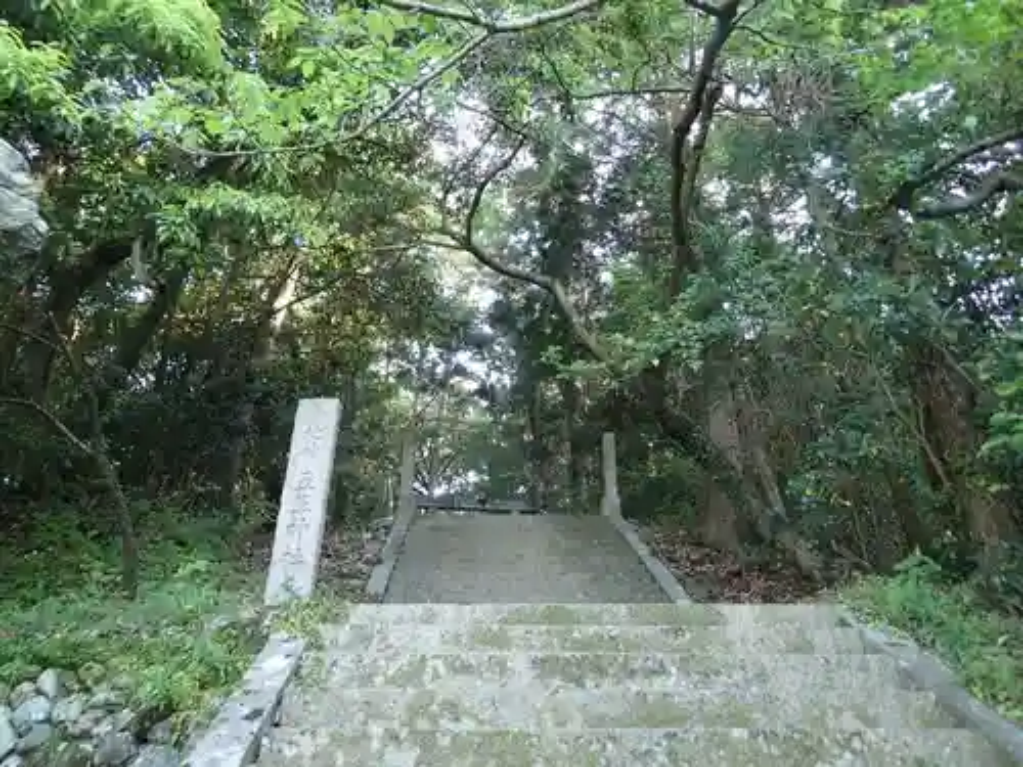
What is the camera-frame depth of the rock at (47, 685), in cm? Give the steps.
Edge pixels: (49, 668), (49, 698)
Real size parallel to the image plane ≈ 16.9 cm
Size in the image = 698 - 668 = 30 px
Focal length ≈ 840 px
Depth = focal length · real size / size in the image = 840 · 16.9 / 30 = 473.2 cm
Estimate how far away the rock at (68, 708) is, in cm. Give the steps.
Edge pixels: (52, 708), (83, 708)
Real size parallel to the image plane ≈ 17.0 cm
Size in the image = 83 - 52 = 31 px
Depth = focal length · real size / size in the image = 840 · 17.0 / 31 = 460.6 cm
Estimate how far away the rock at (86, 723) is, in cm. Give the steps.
Edge pixels: (71, 736), (104, 710)
Real size parallel to the image plane ≈ 22.2 cm
Size in the image = √((104 - 71)² + (736 - 710)²) = 42 px
Depth = focal length · real size / size in the image = 840 · 22.2 / 42 = 444.0 cm
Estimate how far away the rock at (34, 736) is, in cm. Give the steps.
Edge pixels: (15, 748), (52, 727)
Real size parallel to the image plane ≈ 22.6 cm
Size in the image = √((52 - 15)² + (748 - 727)²) = 43 px
Depth = focal length · real size / size in the image = 840 · 22.6 / 43 = 441.5 cm
